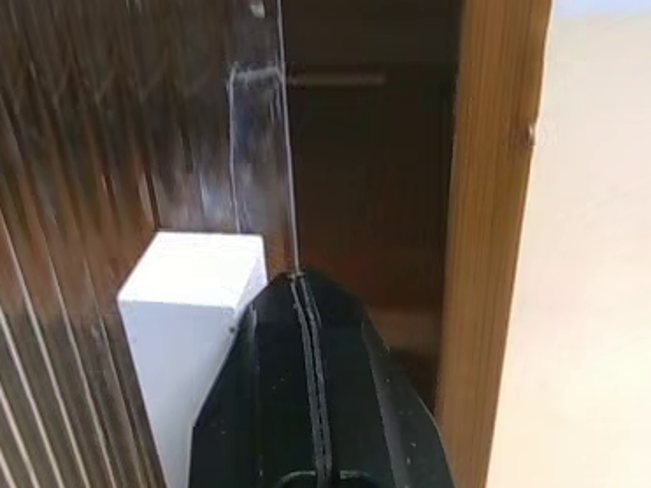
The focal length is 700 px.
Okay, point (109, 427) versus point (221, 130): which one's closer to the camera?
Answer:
point (221, 130)
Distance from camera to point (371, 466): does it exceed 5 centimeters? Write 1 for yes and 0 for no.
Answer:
1
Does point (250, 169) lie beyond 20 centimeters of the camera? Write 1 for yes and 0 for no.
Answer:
0
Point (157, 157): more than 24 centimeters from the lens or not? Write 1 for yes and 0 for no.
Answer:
0
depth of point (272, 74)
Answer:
9.3 centimeters
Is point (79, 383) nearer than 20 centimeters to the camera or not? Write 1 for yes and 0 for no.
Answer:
1
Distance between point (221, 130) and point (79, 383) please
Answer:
6.0 centimeters
